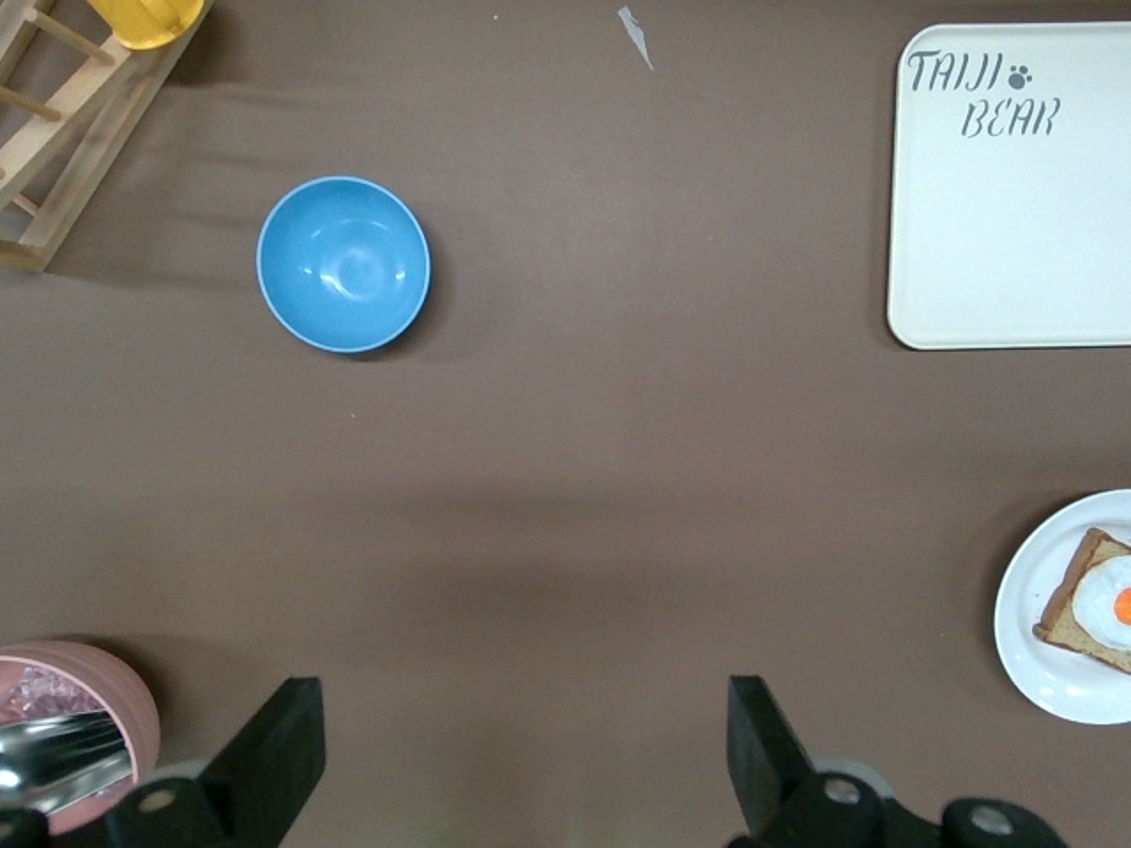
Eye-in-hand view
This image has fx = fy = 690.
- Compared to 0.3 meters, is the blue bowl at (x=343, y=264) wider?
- no
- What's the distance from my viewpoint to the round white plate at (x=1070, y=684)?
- about 0.632 meters
